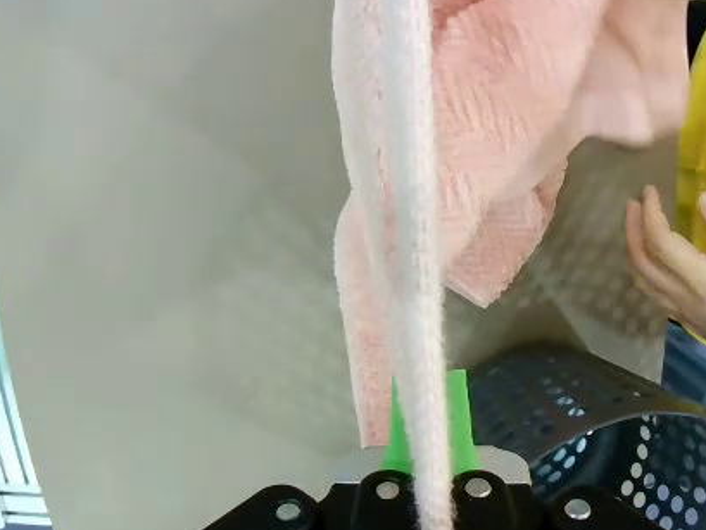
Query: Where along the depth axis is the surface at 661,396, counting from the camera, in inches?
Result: 13.5 in
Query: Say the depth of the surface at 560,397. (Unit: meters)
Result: 0.383 m
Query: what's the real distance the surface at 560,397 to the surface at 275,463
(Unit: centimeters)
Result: 26.4 cm
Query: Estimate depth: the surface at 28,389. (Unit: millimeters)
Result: 493 mm
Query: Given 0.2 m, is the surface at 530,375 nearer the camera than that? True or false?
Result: false
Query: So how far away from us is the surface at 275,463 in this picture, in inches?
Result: 20.8 in
